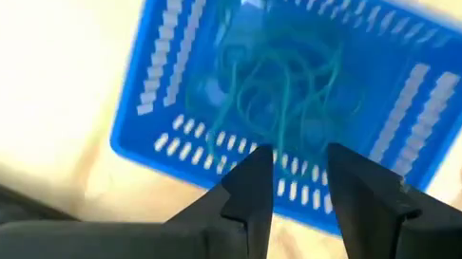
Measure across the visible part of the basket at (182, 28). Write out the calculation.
Real span ≈ 14.9 cm
Opposite edges: (138, 31), (450, 146)
Span in the image = sqrt((450 - 138)^2 + (146 - 31)^2) = 333 px
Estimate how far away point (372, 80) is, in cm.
18.9
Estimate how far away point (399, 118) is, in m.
0.18
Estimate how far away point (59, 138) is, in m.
0.21
